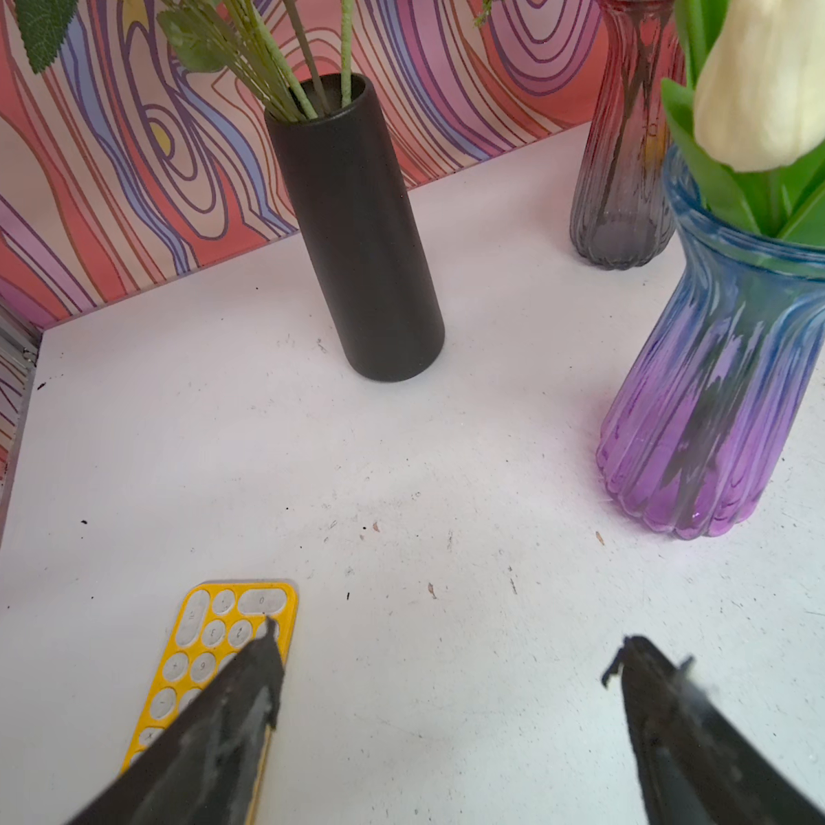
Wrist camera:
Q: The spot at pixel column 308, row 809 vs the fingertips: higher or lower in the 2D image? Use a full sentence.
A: The spot at pixel column 308, row 809 is lower in the 2D image.
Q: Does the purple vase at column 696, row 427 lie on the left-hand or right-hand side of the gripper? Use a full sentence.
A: To line up with the purple vase at column 696, row 427, the gripper must shift right.
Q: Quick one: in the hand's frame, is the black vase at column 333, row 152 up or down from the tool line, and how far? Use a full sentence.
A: The up/down offset of the black vase at column 333, row 152 from the tool axis, in the gripper's frame, is 9.0 centimetres up.
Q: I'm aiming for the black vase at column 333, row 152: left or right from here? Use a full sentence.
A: For alignment with the black vase at column 333, row 152, the direction of travel is left.
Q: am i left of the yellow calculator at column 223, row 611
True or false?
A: False.
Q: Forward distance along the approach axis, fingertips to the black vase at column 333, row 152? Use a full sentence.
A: The approach-axis offset between the TCP and the black vase at column 333, row 152 is 25.3 centimetres.
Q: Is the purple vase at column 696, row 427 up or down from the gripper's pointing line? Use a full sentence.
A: In the tool frame, the vertical direction toward the purple vase at column 696, row 427 is down.
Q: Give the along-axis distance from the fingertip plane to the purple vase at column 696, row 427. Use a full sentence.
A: In the pointing direction, the distance still to close between the jaws and the purple vase at column 696, row 427 is 14.4 centimetres.
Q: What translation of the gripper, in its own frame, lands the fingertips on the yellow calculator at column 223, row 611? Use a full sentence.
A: Using the gripper's own axes, the move from the fingertips to the yellow calculator at column 223, row 611 is 15.6 centimetres to the left, 18.0 centimetres down and 16.6 centimetres forward.
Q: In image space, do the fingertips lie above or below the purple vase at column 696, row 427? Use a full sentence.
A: In the 2D image, the fingertips are below the purple vase at column 696, row 427.
